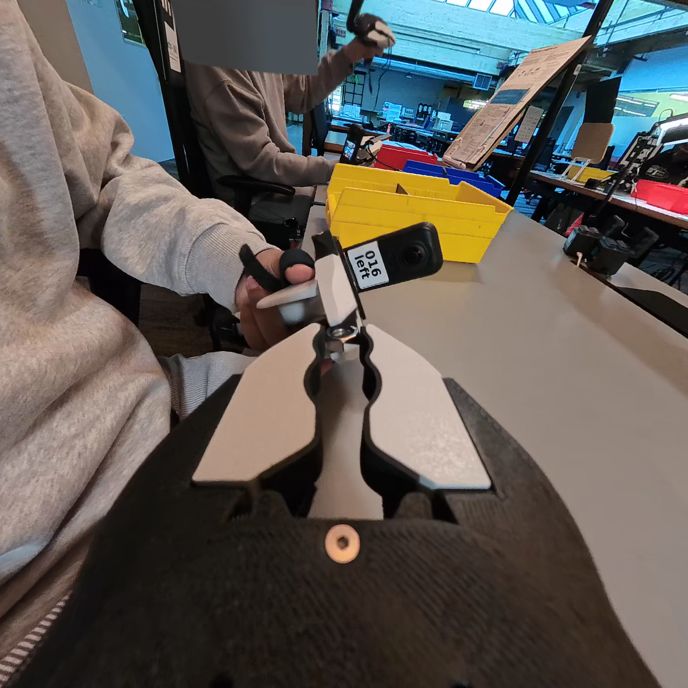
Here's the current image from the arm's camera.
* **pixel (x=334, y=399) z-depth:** 245 millimeters
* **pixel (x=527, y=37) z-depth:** 4913 millimeters
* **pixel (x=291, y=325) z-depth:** 218 millimeters
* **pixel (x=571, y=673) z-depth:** 38 millimeters
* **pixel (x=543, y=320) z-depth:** 410 millimeters
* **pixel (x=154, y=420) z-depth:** 244 millimeters
